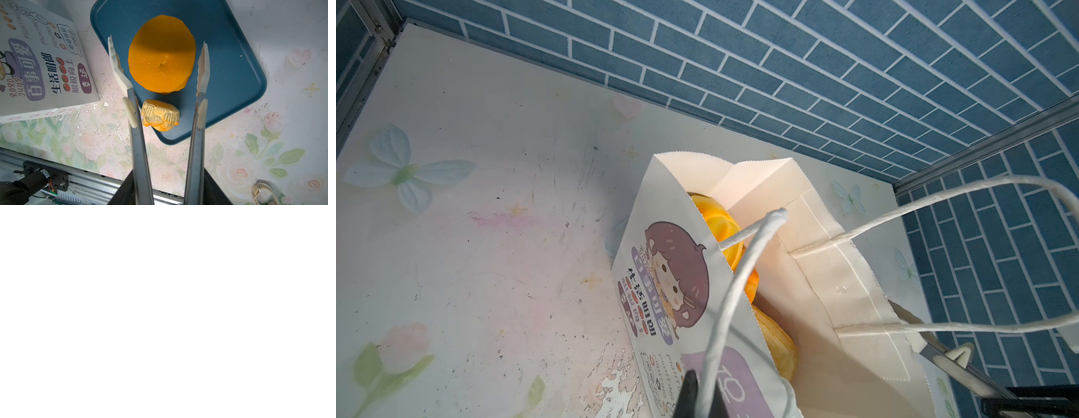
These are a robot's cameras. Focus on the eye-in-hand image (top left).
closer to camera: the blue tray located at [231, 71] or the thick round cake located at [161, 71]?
the thick round cake
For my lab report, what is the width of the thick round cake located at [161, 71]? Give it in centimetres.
11.1 centimetres
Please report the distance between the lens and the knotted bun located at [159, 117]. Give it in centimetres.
22.2 centimetres
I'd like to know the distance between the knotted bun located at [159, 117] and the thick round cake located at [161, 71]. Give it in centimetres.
8.0 centimetres
